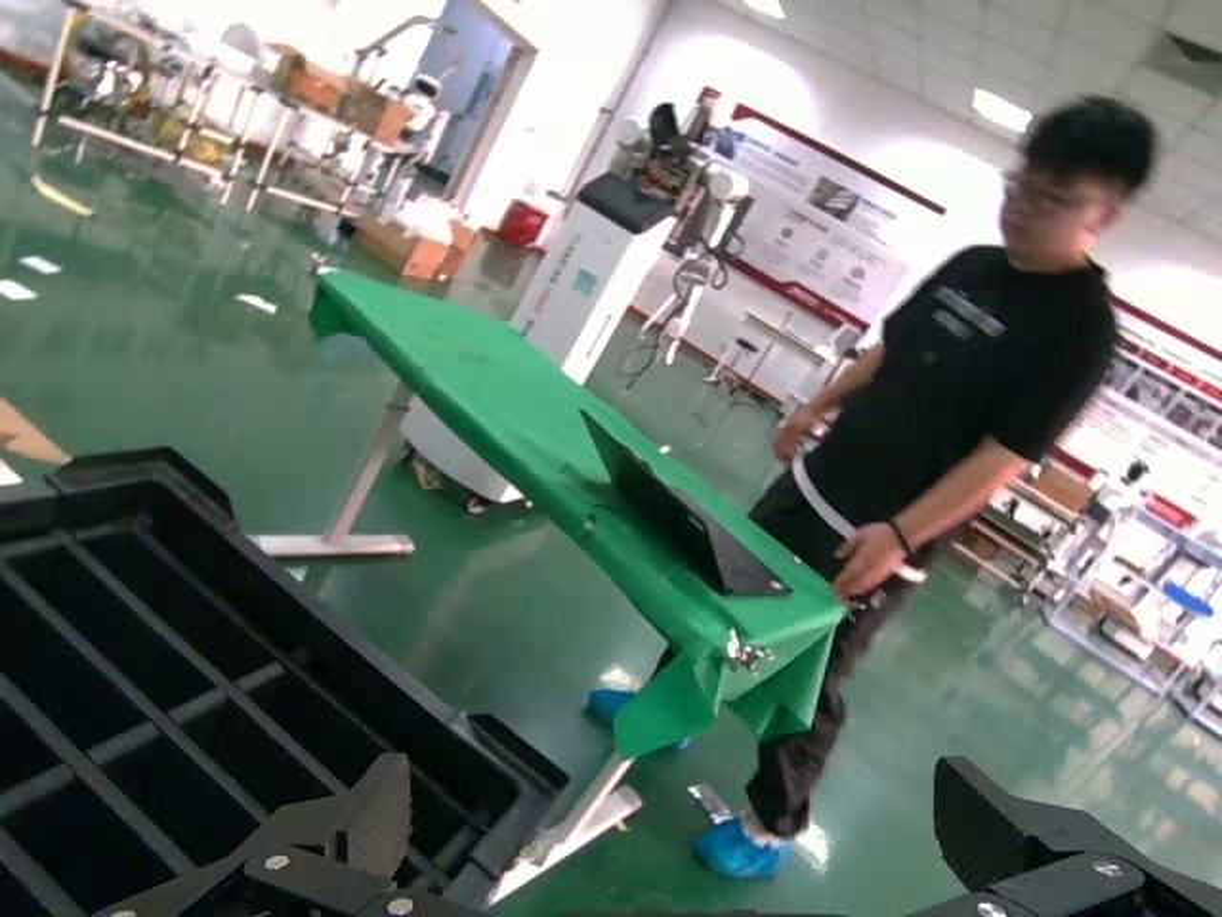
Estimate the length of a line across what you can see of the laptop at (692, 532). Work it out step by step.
True size ≈ 37.3 cm
Edge pixels: (594, 444), (761, 595)
Size in pixels = √((761 − 594)² + (595 − 444)²) = 225 px
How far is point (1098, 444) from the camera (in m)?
6.093
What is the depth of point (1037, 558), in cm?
593.5
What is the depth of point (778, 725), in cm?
153.2
